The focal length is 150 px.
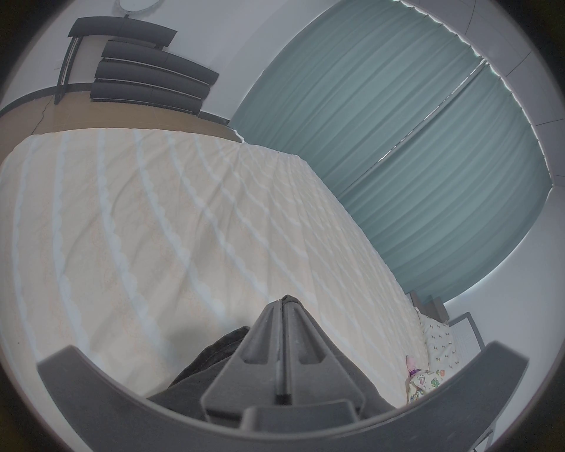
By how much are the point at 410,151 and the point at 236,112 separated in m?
2.121

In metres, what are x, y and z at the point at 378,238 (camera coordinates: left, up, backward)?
(-0.923, -0.120, -1.298)

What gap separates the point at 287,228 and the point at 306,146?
4.424ft

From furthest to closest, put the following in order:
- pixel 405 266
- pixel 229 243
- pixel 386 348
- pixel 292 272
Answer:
pixel 405 266
pixel 386 348
pixel 292 272
pixel 229 243

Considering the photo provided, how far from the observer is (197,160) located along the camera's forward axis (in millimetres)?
319

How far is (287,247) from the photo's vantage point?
34.4 cm

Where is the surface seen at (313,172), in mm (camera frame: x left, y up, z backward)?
(-240, 400, -1095)

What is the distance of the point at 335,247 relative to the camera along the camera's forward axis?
0.531 m

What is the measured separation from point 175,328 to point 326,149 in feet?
5.208

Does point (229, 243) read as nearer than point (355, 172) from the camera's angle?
Yes

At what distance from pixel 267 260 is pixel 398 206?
4.575 ft

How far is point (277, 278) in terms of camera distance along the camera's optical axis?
267 mm

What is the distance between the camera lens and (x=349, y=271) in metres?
0.490

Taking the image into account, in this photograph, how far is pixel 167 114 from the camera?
1.115 meters

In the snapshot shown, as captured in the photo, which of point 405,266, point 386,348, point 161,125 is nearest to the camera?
point 386,348

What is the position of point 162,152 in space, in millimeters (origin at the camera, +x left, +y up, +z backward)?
(249, 153, -249)

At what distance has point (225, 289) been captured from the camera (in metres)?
0.196

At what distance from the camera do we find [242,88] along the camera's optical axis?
1.477 meters

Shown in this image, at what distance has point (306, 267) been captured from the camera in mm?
333

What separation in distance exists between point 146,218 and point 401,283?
191.8cm

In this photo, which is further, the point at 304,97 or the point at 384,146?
the point at 304,97

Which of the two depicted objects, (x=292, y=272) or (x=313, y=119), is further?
(x=313, y=119)

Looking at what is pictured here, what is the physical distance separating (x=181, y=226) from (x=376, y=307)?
0.647 meters
